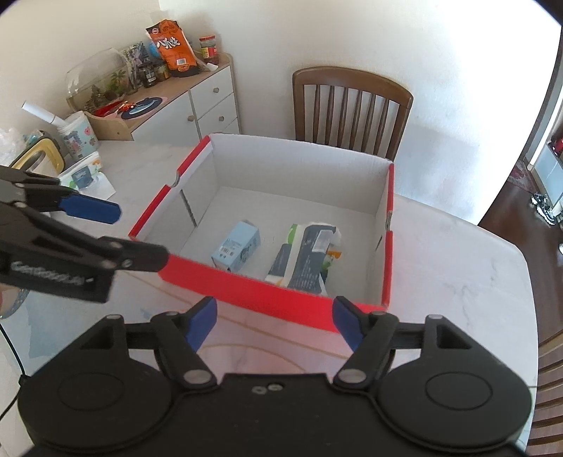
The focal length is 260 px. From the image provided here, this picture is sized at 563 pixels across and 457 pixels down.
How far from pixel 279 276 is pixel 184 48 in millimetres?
831

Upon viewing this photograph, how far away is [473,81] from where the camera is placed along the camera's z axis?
587 millimetres

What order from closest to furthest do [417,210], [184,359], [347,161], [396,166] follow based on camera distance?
[184,359]
[347,161]
[417,210]
[396,166]

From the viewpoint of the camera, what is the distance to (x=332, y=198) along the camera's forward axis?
38.3 centimetres

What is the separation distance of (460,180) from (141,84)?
1305mm

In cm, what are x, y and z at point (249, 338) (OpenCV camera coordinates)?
(-4.0, 10.4, 28.9)

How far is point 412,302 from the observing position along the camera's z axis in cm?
31.0

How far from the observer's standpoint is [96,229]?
38.4 cm

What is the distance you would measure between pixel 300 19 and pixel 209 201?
729 millimetres

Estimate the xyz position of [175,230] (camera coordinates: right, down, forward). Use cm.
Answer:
(-14.3, -2.3, 32.6)

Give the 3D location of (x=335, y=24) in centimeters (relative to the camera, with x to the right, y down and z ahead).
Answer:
(15.9, -71.2, 61.3)

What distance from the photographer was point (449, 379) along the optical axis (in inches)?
2.03

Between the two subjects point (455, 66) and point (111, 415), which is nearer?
point (111, 415)

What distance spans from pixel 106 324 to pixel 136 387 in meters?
0.039

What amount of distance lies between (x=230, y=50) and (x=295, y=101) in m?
0.334

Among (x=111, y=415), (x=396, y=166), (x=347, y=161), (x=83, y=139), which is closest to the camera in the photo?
(x=111, y=415)

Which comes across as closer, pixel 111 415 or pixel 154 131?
pixel 111 415

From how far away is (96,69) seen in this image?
0.511 metres

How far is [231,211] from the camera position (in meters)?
0.395

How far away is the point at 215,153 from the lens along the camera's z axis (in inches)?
14.57

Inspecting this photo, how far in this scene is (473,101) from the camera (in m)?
0.647

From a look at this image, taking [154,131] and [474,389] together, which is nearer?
[474,389]

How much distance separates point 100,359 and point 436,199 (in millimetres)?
1275
